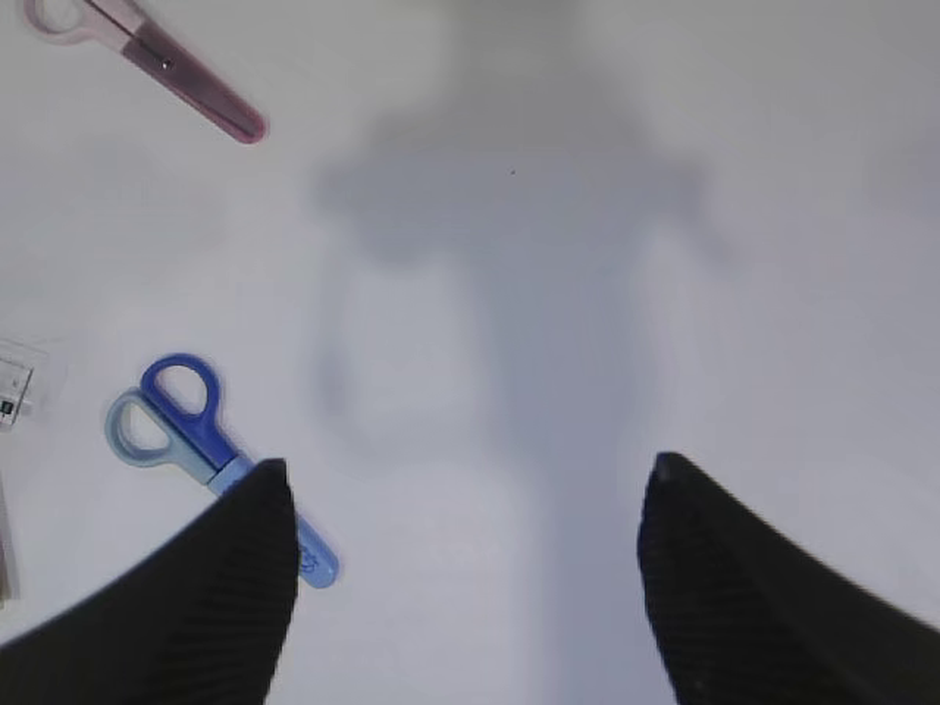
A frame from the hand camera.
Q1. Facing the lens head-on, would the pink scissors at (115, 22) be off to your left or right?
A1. right

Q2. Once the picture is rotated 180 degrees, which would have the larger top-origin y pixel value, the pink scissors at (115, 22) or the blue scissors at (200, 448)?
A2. the pink scissors

